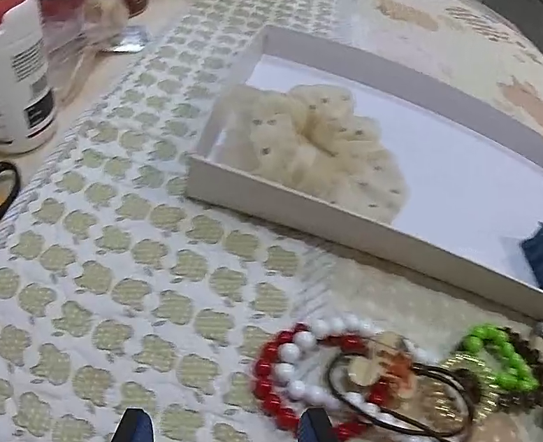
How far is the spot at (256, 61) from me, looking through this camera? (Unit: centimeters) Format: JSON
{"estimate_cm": 36.9}
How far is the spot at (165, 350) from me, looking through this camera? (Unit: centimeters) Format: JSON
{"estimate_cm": 19.3}
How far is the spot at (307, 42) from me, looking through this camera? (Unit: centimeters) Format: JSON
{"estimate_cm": 37.3}
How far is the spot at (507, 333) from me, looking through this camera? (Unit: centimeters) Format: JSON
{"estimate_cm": 23.6}
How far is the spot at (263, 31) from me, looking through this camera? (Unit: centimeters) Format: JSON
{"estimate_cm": 36.4}
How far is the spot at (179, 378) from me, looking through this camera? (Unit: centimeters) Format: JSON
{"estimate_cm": 18.6}
